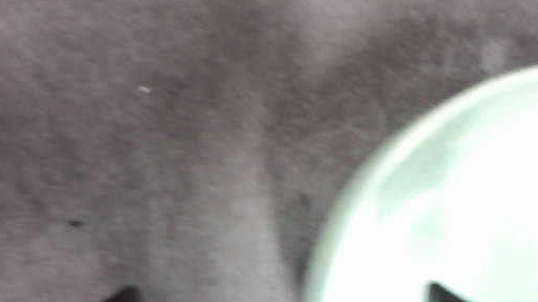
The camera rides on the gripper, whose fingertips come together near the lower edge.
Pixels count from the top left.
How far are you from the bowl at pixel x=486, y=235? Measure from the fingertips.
3.5in
